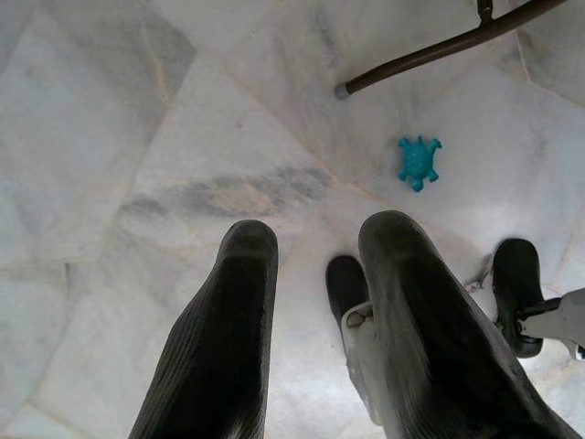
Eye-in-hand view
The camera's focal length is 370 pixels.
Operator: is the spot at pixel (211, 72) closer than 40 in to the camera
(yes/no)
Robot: Yes.
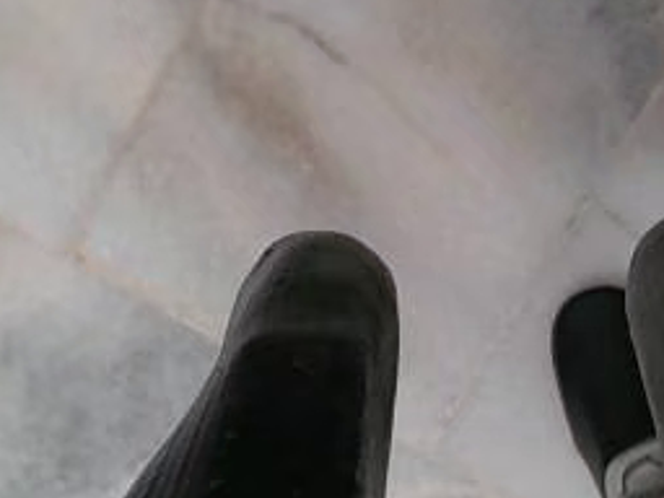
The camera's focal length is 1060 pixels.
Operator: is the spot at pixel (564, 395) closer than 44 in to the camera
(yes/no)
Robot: Yes.
